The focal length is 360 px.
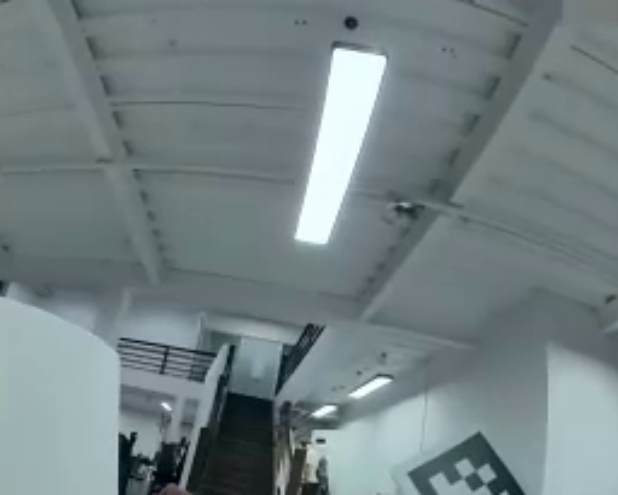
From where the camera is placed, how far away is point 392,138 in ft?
7.47

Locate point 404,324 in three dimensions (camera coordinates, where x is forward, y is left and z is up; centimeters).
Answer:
(391.9, -99.3, -74.1)

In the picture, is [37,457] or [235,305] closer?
[37,457]

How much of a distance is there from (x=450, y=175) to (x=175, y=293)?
2564 mm

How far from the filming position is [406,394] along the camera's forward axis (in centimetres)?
472.3

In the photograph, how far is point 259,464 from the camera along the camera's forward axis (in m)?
5.21

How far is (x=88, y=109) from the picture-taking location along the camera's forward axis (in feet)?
5.96

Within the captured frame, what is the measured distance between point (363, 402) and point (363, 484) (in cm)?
129.1

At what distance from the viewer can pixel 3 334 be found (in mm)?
113

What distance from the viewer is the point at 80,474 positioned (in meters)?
0.11

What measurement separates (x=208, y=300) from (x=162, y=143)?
5.601 feet

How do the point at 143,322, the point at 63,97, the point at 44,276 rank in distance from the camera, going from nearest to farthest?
the point at 63,97
the point at 44,276
the point at 143,322

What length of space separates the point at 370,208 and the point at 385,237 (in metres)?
0.34

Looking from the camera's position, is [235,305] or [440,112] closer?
[440,112]

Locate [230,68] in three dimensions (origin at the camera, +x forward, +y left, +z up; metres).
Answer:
(1.934, 0.339, 0.943)

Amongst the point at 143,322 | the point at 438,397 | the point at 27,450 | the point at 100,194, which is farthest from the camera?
the point at 143,322

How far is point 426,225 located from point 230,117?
1384 millimetres

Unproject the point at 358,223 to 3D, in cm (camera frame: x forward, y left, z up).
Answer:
(290.3, -35.8, 17.6)

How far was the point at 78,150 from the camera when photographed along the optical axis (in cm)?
230.0

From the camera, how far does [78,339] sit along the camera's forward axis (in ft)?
0.48

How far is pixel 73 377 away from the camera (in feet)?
0.43

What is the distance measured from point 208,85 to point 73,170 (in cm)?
129.0

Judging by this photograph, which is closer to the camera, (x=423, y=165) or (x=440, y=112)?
(x=440, y=112)
